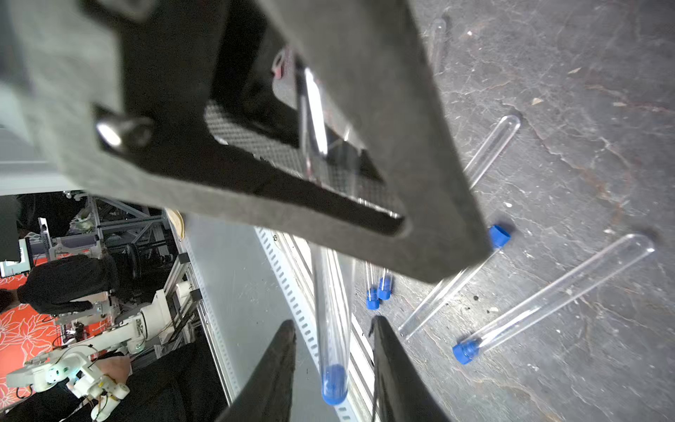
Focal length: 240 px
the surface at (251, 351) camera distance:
0.521 metres
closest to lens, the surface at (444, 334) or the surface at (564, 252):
the surface at (564, 252)
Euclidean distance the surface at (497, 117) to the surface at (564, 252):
0.110 metres
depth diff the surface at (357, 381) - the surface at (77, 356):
-0.355 metres
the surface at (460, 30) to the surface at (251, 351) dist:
0.617 metres
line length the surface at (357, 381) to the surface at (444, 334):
0.158 metres
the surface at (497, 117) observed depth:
0.196 metres
